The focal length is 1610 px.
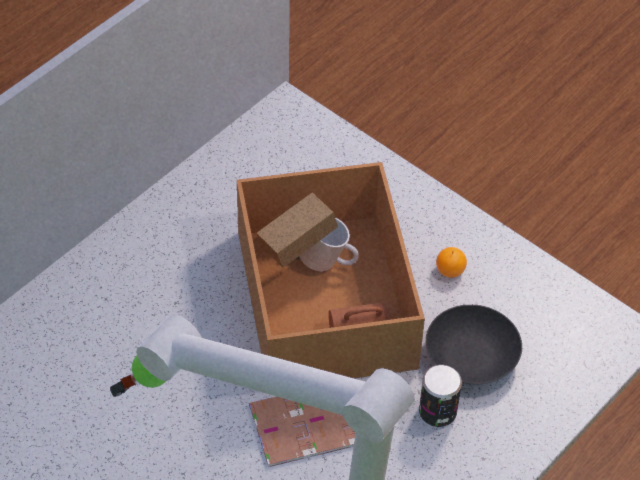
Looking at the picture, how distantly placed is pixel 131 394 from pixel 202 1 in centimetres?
79.2

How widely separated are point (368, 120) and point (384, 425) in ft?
8.140

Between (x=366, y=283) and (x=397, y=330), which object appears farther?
(x=366, y=283)

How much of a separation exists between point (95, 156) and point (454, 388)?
33.67 inches

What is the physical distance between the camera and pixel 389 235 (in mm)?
3262

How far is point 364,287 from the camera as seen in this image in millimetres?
3292

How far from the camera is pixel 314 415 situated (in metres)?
3.088

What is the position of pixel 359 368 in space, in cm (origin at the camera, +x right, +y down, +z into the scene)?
(7.7, 25.0, 313.1)

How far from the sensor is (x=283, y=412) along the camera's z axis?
10.141 feet

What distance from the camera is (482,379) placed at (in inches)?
123.78

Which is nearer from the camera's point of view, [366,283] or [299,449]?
[299,449]

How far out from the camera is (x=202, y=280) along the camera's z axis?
329.9 centimetres

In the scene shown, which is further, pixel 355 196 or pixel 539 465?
pixel 355 196

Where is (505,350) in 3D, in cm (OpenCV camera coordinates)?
(36.7, 21.9, 319.0)

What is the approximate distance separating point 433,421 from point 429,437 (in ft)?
0.104

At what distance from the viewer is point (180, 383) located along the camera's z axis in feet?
10.302

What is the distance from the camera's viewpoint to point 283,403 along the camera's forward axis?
310.4 centimetres
